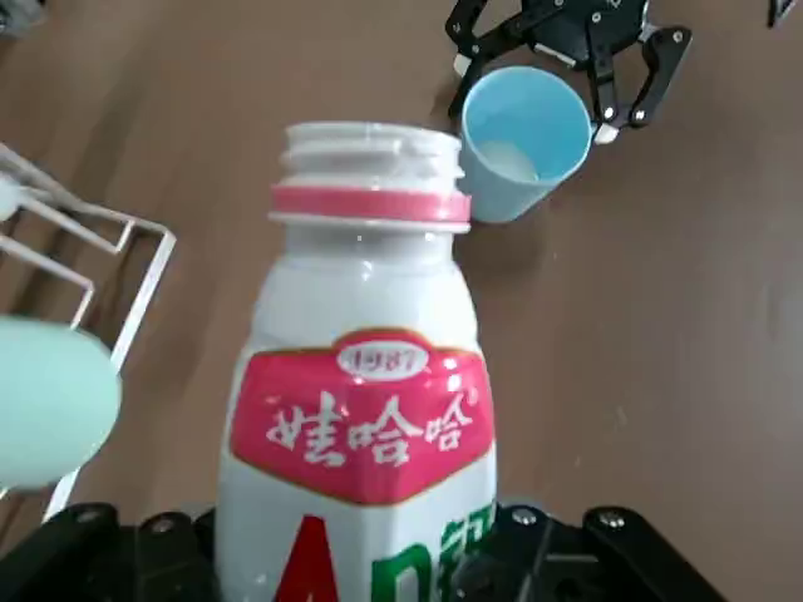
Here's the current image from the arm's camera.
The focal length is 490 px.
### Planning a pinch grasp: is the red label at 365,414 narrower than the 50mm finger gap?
Yes.

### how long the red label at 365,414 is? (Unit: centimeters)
About 4.7cm.

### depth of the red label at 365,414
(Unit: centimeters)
About 7.7cm.

